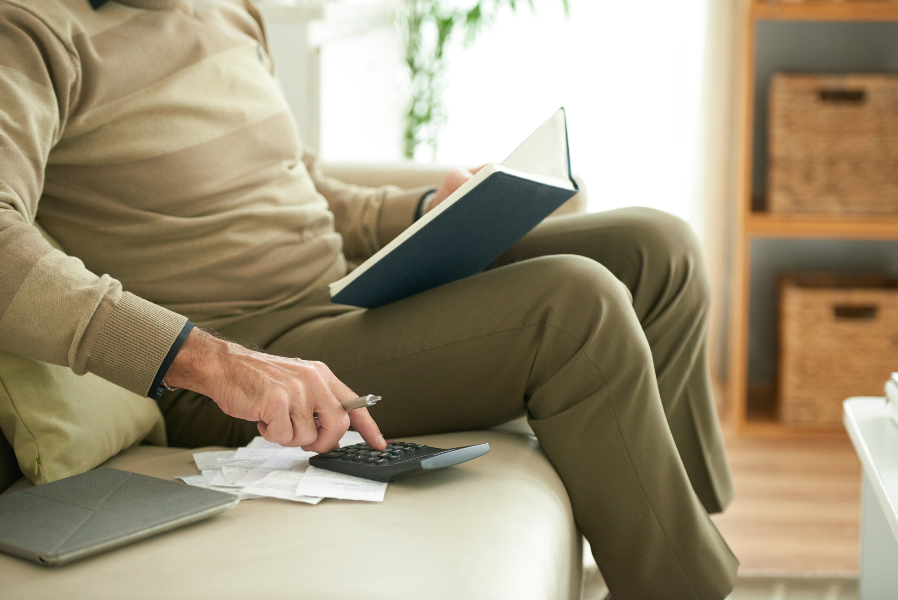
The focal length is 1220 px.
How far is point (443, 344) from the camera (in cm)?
108.9
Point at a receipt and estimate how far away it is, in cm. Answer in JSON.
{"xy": [339, 486], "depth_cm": 95.5}
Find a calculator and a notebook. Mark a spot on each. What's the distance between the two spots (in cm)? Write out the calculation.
Calculator: at (393, 460), depth ≈ 97.4 cm
Notebook: at (469, 224), depth ≈ 104.9 cm
Gap in the image plane ≈ 20.3 cm
Depth gap = 104.9 − 97.4 = 7.5 cm
Straight-line distance = √(gap in the image plane² + depth gap²) = √(20.3² + 7.5²) = 21.6 cm
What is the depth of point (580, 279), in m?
1.055
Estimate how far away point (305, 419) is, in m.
0.970
